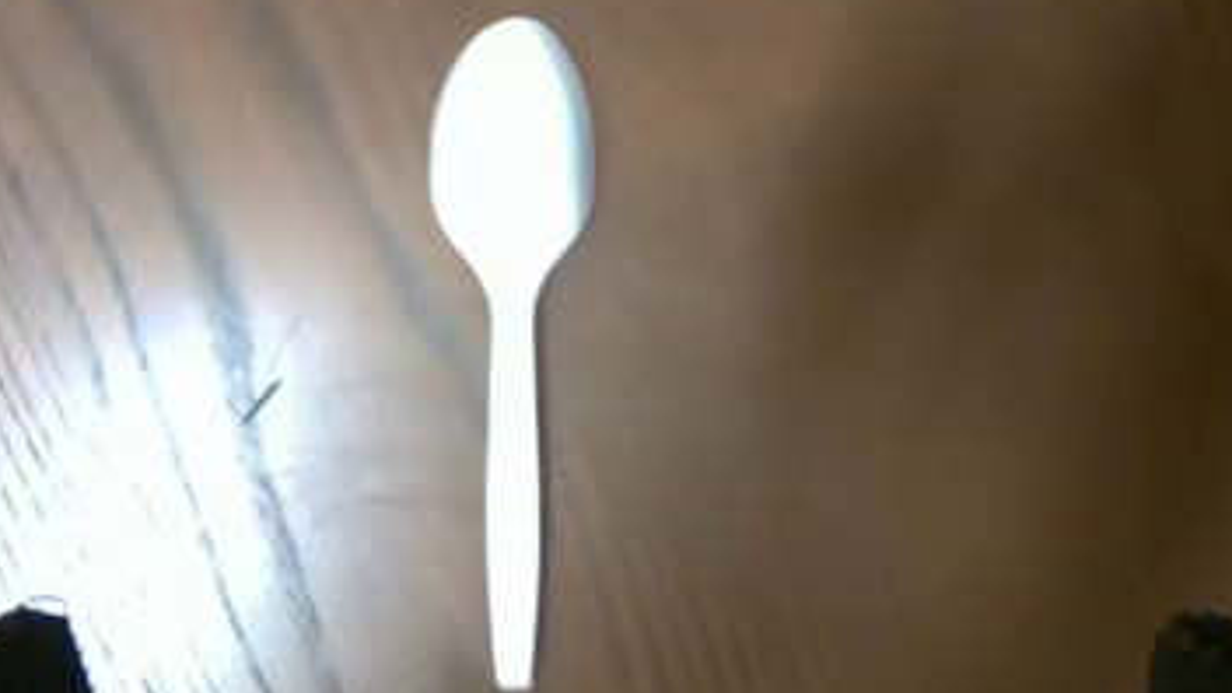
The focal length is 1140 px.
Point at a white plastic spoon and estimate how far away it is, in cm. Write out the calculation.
Pixel: (512, 138)
Edge pixels: (511, 19), (511, 687)
Apparent size = 687 - 19 = 668 px
Actual size ≈ 17.0 cm
Depth = focal length · actual size / apparent size = 1140 · 17.0 / 668 = 29.0 cm
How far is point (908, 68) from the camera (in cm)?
28.1
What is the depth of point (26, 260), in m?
0.287
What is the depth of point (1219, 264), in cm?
28.5
